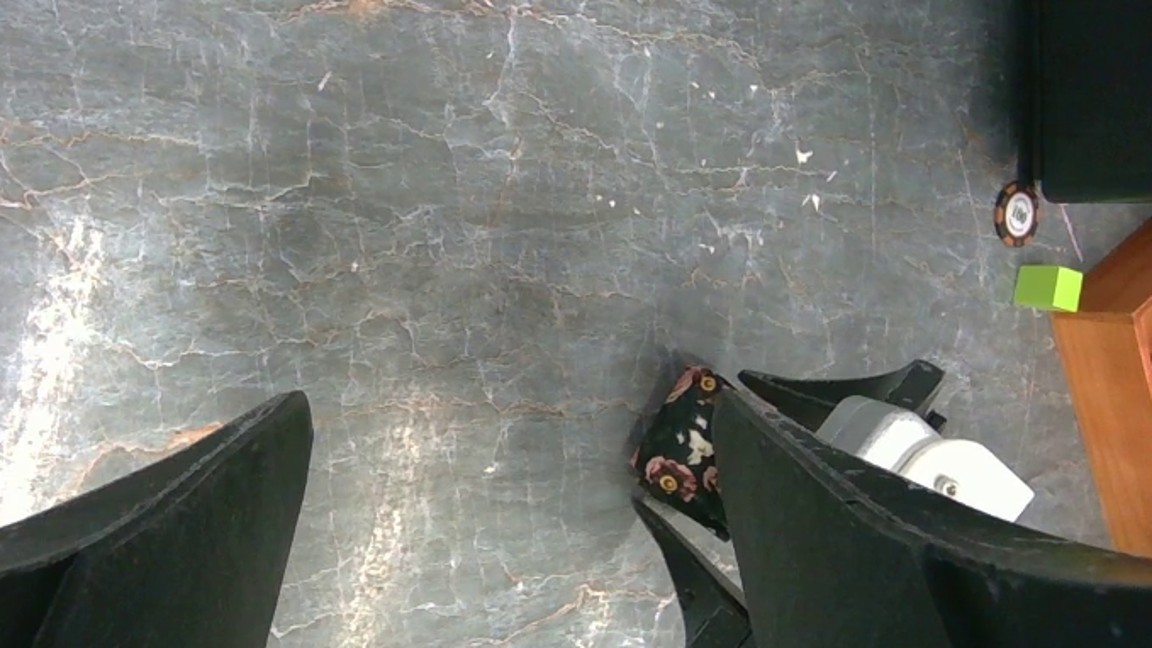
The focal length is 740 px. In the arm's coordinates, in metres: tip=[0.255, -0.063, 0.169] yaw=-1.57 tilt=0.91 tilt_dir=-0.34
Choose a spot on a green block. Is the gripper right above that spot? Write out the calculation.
Green block: pixel (1051, 284)
Spot straight below the gripper: (356, 345)
Offset right in the picture ≈ 0.415 m
Offset up in the picture ≈ 0.023 m
Picture right, in the arm's axes = (cos(yaw), sin(yaw)) = (cos(-1.57), sin(-1.57)) = (0.001, -1.000)
Picture up, in the arm's axes = (-sin(yaw), cos(yaw)) = (1.000, 0.001)
Move = offset right · picture right + offset up · picture up = 0.415 · (0.001, -1.000) + 0.023 · (1.000, 0.001) = (0.023, -0.415) m
Goal = tip + move = (0.255, -0.063) + (0.023, -0.415) = (0.278, -0.478) m
Distance to move = √(0.023² + (-0.415)²) = 0.416 m
Lined up (within 0.02 m)? 0.416 ≥ 0.02, so no
